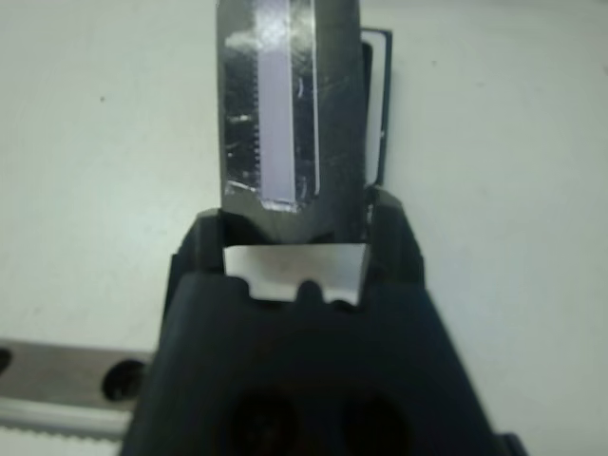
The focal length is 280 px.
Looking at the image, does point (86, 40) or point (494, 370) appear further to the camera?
point (86, 40)

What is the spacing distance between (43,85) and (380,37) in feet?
0.74

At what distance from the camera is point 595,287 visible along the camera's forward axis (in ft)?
0.39

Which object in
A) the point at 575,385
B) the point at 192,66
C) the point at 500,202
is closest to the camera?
the point at 575,385

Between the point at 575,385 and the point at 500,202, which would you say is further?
the point at 500,202

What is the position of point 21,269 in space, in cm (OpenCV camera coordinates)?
(-13.6, 2.1, 14.1)

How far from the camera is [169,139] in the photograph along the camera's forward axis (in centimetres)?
16.8

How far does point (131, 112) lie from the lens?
178 millimetres

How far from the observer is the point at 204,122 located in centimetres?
17.2

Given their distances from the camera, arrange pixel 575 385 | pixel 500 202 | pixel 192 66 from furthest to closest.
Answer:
pixel 192 66 > pixel 500 202 > pixel 575 385

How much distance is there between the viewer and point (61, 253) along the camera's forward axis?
143mm

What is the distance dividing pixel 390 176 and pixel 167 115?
139 mm

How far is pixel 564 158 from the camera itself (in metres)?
0.14

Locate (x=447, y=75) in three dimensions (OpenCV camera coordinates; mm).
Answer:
(100, -96, 174)

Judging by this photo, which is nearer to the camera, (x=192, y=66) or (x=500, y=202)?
(x=500, y=202)

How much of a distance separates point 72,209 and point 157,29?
0.15 meters

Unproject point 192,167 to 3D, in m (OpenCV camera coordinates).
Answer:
(-0.054, -0.035, 0.159)

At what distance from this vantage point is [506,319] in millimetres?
119

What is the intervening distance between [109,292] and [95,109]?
12.4 cm

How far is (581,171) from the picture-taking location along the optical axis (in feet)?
0.46

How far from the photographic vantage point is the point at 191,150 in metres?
0.16

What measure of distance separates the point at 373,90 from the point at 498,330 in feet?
0.42

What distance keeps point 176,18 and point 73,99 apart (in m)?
0.10
